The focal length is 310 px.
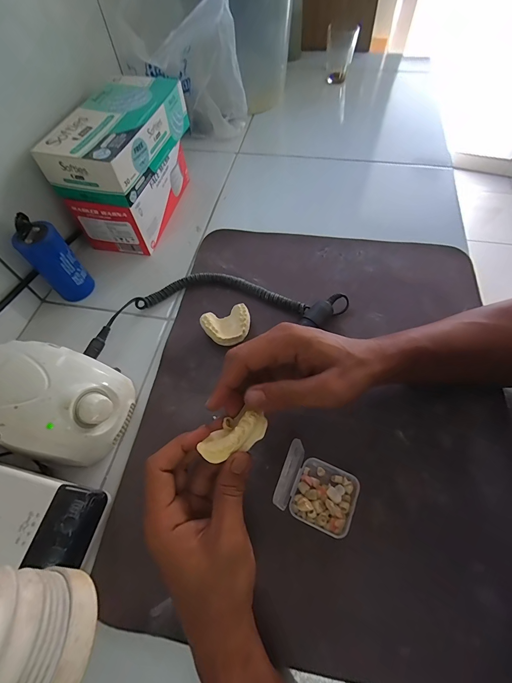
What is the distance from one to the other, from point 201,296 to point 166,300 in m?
0.05

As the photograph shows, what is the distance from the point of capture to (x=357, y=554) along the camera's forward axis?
293 mm

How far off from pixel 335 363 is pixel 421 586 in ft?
0.71

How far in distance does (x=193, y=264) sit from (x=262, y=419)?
291 mm

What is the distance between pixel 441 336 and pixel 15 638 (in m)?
0.35

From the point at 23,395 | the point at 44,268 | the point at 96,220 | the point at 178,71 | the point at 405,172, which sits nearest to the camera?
the point at 23,395

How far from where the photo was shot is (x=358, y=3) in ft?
2.46

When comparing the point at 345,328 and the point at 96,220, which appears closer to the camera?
the point at 345,328

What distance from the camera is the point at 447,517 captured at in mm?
294

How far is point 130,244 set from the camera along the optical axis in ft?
1.55

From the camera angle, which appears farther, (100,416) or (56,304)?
(56,304)

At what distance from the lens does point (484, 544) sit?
28.0 cm

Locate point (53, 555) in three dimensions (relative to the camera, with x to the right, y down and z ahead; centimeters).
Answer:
(-16.1, 16.9, 24.7)

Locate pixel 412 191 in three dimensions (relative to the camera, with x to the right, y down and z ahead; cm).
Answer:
(31.7, -30.5, 63.3)

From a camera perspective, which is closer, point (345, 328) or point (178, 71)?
point (345, 328)

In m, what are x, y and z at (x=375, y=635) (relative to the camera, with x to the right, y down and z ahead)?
(0.099, 0.244, 0.259)

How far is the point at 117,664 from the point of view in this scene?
27.6 cm

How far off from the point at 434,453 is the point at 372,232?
2.031 feet

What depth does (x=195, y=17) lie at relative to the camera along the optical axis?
488 millimetres

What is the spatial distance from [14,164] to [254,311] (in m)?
0.36

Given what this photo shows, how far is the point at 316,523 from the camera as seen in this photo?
11.30 inches

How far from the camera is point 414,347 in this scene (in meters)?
0.29

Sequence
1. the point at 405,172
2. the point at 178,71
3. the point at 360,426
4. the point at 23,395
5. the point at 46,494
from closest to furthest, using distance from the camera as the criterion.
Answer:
the point at 46,494 < the point at 23,395 < the point at 360,426 < the point at 178,71 < the point at 405,172
